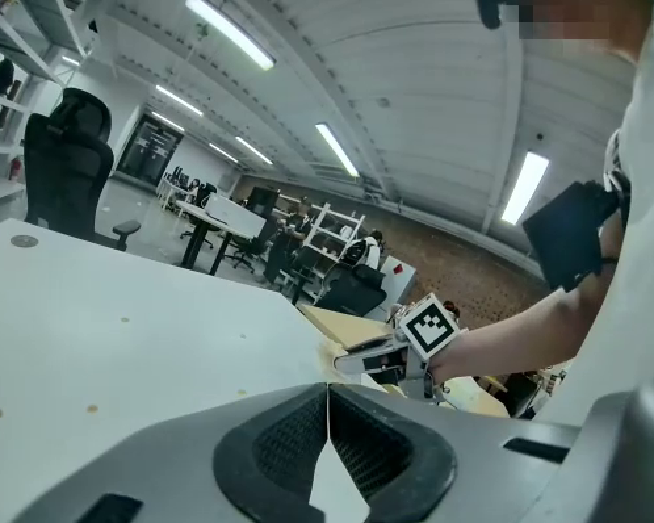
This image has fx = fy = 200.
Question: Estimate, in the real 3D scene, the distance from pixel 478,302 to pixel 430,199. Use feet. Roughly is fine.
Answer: 7 ft

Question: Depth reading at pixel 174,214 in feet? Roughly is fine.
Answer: 15 ft

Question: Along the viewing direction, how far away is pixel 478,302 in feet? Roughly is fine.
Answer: 9 ft

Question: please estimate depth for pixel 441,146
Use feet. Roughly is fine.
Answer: 7 ft

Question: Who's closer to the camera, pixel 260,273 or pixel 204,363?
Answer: pixel 204,363

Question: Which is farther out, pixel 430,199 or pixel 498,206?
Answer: pixel 430,199

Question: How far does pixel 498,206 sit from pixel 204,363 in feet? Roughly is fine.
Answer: 11 ft

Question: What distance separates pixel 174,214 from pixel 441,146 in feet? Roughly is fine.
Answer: 20 ft

